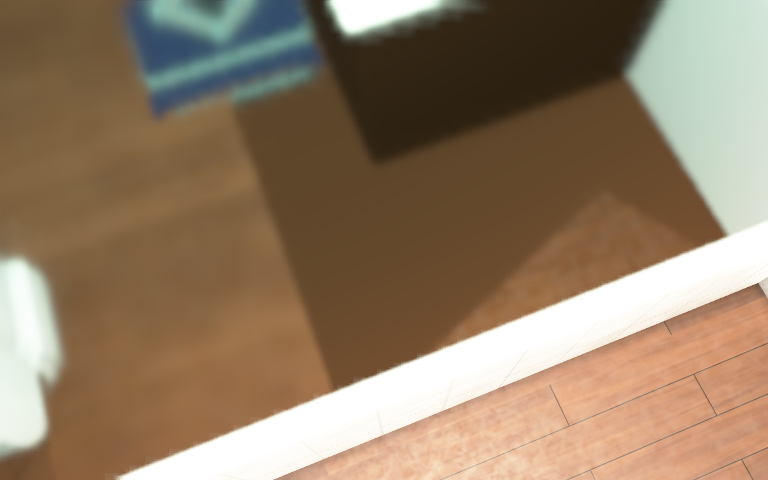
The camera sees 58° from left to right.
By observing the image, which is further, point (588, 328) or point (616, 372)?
point (616, 372)

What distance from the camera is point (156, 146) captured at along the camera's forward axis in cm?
37.1

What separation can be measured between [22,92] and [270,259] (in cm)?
28.1

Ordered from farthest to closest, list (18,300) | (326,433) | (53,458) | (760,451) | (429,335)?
1. (760,451)
2. (326,433)
3. (429,335)
4. (53,458)
5. (18,300)

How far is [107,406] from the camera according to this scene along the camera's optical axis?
74.8cm

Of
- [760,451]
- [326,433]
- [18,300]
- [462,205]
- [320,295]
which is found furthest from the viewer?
[760,451]

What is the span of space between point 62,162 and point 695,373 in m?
2.252

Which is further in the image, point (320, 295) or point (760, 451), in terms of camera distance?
point (760, 451)

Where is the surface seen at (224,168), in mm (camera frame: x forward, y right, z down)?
(415, -96, -43)

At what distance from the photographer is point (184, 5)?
291 mm

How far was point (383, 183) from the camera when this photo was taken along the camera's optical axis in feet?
1.689

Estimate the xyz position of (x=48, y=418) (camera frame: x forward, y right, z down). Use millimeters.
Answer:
(709, -345, 184)

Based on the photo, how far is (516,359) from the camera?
5.874ft

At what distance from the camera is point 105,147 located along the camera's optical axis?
0.355 m

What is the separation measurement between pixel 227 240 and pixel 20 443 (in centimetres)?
43.5

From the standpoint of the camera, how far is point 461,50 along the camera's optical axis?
15.68 inches

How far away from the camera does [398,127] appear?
0.450 m

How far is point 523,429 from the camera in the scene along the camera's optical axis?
2.168 m

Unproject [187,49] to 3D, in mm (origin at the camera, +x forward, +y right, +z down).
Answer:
(315, -90, -87)

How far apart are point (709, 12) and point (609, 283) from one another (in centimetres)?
78.9

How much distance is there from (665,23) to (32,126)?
1.276ft

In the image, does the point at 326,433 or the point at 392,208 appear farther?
the point at 326,433

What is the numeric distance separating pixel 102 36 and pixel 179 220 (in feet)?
0.580
